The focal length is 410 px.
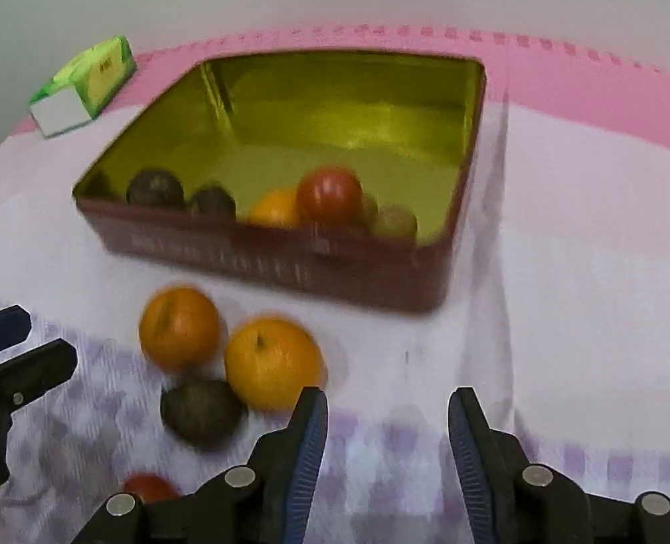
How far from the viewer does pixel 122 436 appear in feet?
0.58

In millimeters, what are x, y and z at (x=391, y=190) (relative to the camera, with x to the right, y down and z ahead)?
(34, -50, 244)

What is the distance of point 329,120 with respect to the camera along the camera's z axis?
11.85 inches

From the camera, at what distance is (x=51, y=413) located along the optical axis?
0.19m

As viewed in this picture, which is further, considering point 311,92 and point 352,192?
point 311,92

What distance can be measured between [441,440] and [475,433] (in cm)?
7.5

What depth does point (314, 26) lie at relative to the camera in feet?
1.42

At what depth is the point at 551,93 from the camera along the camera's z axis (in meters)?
0.29

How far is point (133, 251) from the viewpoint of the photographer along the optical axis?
0.795 feet

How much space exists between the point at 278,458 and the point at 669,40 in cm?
50.8

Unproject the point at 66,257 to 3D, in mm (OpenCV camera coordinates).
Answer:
(-210, -14, 268)

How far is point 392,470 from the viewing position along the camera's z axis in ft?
0.50

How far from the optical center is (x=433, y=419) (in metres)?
0.16

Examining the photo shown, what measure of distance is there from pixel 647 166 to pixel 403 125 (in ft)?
0.61

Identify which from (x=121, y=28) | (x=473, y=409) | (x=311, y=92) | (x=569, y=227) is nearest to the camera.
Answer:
(x=473, y=409)

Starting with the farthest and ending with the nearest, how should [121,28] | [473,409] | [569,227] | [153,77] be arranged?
[121,28], [153,77], [569,227], [473,409]

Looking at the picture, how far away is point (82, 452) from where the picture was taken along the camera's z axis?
0.17 meters

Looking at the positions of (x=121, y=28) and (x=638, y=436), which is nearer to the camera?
(x=638, y=436)

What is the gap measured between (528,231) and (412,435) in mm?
128

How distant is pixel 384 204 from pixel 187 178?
5.98 inches

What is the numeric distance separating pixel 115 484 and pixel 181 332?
0.290 feet

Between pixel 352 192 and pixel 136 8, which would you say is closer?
pixel 352 192

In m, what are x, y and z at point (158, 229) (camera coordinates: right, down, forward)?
(-0.096, -0.024, 0.207)
